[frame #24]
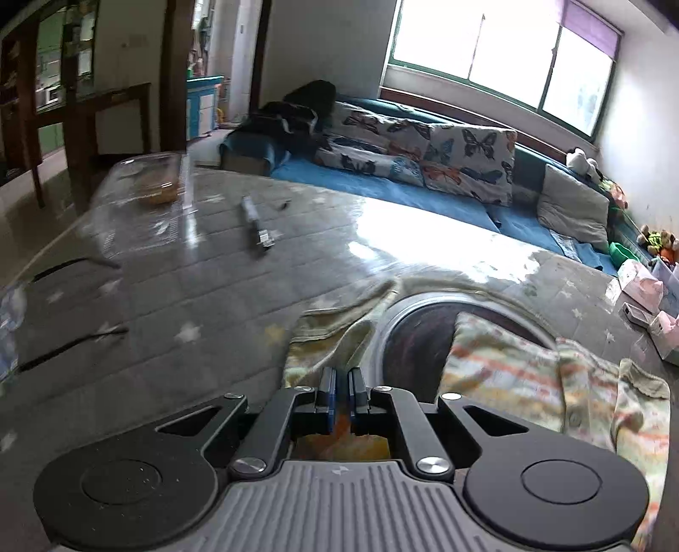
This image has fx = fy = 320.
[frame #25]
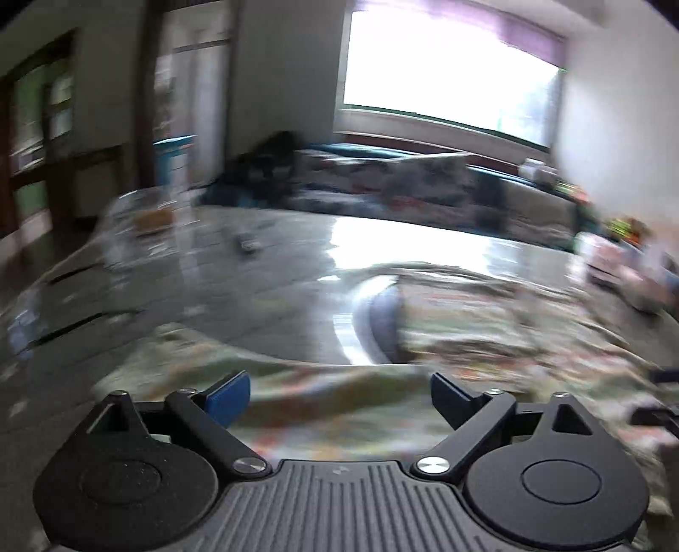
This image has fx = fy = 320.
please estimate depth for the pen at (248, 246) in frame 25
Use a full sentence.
The distance between the lens and the pen at (248, 246) in frame 25 is 451 mm.
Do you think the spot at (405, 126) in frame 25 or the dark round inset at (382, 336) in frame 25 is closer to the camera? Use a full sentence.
Between the spot at (405, 126) in frame 25 and the dark round inset at (382, 336) in frame 25, the lens is nearest to the dark round inset at (382, 336) in frame 25.
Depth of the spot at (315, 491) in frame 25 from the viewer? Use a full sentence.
In camera coordinates, the spot at (315, 491) in frame 25 has a depth of 51 mm.
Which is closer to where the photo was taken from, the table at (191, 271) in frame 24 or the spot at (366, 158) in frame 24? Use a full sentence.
Depth-wise, of the table at (191, 271) in frame 24 and the spot at (366, 158) in frame 24, the nearer is the table at (191, 271) in frame 24.
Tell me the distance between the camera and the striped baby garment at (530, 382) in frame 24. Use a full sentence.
From the lens, the striped baby garment at (530, 382) in frame 24 is about 277 mm away.
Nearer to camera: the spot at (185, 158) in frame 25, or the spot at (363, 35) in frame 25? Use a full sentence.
Of the spot at (185, 158) in frame 25 and the spot at (363, 35) in frame 25, nearest the camera position is the spot at (363, 35) in frame 25.
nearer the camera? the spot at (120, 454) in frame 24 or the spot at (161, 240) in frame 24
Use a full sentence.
Comparing the spot at (120, 454) in frame 24 with the spot at (161, 240) in frame 24, the nearer to the camera is the spot at (120, 454) in frame 24.
